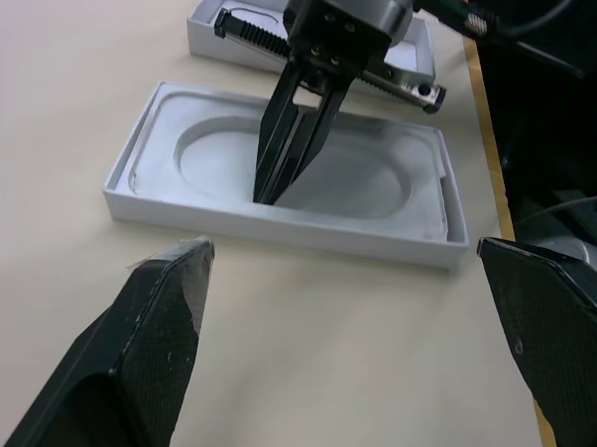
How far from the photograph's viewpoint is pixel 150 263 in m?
0.08

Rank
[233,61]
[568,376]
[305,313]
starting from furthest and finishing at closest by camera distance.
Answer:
[233,61] → [305,313] → [568,376]

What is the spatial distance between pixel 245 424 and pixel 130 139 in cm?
14.2

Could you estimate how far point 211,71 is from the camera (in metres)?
0.26

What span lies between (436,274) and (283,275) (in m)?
0.08

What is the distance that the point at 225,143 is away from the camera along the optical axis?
0.728 feet

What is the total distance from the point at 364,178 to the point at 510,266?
143 mm

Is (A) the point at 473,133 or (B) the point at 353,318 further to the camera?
(A) the point at 473,133

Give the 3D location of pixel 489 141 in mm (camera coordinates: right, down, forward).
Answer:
(136, -59, 275)

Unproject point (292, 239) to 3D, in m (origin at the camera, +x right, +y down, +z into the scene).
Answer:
(-0.003, 0.008, 0.187)

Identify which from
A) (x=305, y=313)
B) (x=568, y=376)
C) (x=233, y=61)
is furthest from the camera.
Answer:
(x=233, y=61)

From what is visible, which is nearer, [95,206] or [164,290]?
[164,290]

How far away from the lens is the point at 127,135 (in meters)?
0.21

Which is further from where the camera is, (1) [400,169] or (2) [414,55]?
(2) [414,55]

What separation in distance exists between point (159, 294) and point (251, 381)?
90 millimetres

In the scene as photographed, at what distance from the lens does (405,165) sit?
0.23 m

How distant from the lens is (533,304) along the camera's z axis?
0.253 feet

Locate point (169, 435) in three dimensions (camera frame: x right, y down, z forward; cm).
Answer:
(-2.3, 3.8, 7.0)

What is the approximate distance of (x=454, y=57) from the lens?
337 millimetres

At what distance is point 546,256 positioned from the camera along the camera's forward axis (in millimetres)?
77

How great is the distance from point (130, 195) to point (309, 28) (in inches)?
4.26

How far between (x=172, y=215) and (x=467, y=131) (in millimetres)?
210

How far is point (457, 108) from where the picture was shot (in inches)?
11.40
